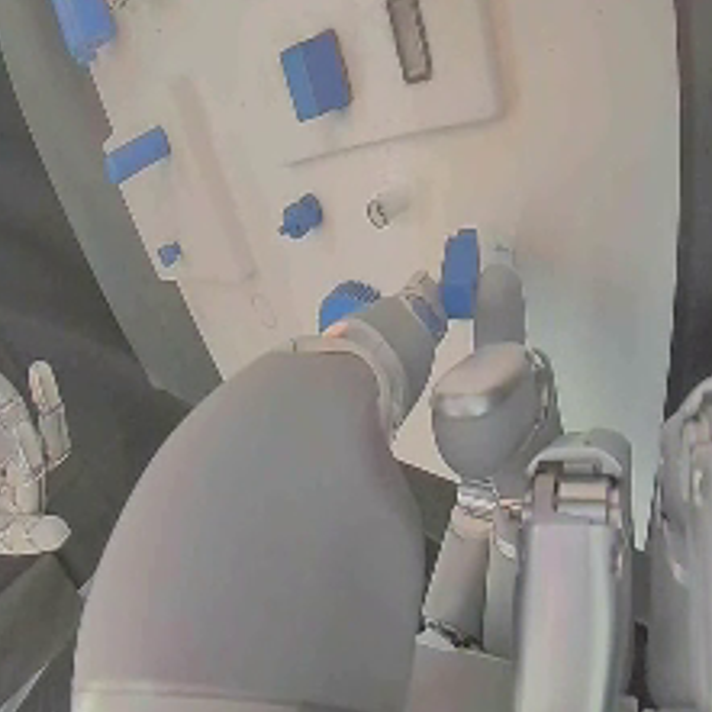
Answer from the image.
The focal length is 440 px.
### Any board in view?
Yes

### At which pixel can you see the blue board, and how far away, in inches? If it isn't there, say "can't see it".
can't see it

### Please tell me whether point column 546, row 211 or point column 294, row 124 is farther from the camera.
Point column 294, row 124

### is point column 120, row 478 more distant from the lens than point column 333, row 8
Yes

